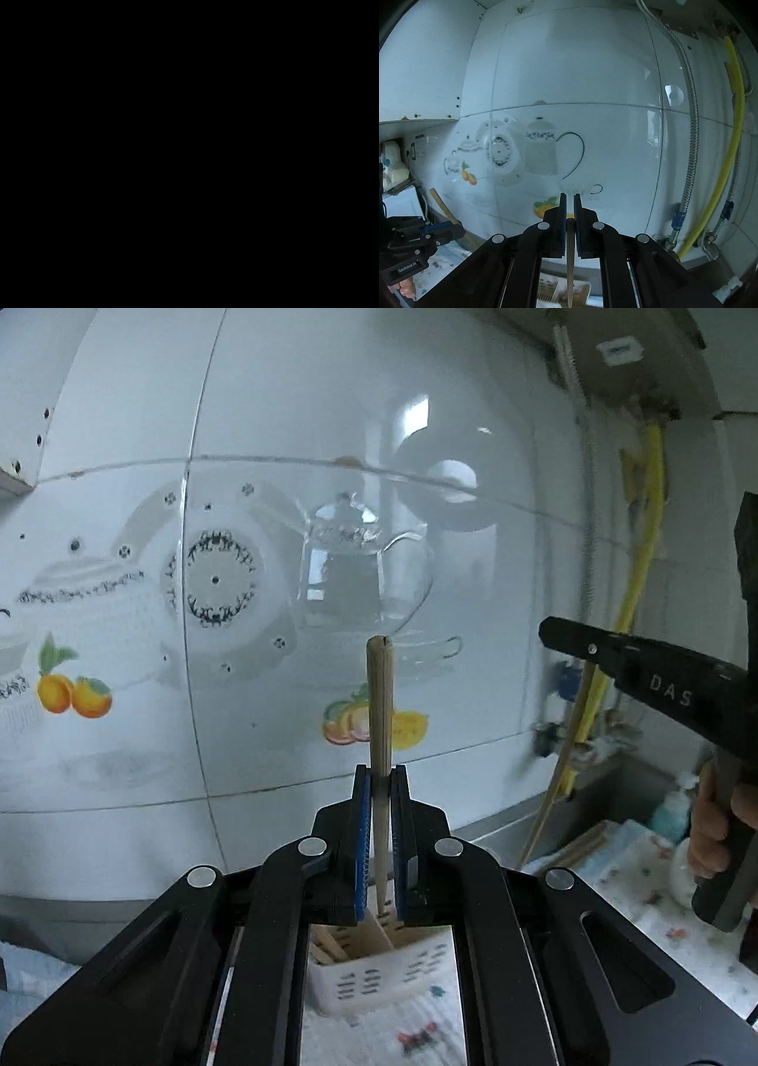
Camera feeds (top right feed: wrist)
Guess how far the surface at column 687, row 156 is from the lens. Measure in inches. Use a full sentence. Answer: The depth of the surface at column 687, row 156 is 7.8 in.
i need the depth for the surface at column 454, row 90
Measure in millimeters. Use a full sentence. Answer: The camera is separated from the surface at column 454, row 90 by 253 mm.
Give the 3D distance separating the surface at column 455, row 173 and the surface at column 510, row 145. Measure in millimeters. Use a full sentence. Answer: Between the surface at column 455, row 173 and the surface at column 510, row 145, the distance is 225 mm.
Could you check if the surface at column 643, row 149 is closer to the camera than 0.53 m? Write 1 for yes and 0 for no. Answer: 1
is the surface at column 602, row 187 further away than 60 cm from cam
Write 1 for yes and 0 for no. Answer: 0
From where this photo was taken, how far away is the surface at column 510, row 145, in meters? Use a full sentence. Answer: The distance from the camera to the surface at column 510, row 145 is 0.269 m.
